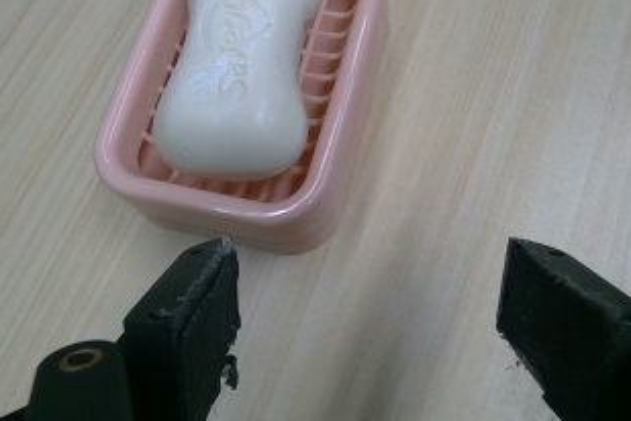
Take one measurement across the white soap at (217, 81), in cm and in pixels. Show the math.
Physical size ≈ 4.1 cm
Endpoints: (171, 76), (299, 90)
Size in the image = √((299 − 171)² + (90 − 76)²) = 129 px
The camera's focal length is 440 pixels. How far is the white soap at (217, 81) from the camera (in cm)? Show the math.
Distance from the camera = focal length × physical size / size in the image = 440 × 4.1 / 129 = 14.0 cm
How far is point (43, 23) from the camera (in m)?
0.21
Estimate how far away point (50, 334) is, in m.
0.17
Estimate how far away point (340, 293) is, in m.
0.16
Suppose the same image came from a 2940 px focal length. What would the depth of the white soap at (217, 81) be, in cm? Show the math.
Distance from the camera = focal length × physical size / size in the image = 2940 × 4.1 / 129 = 93.4 cm
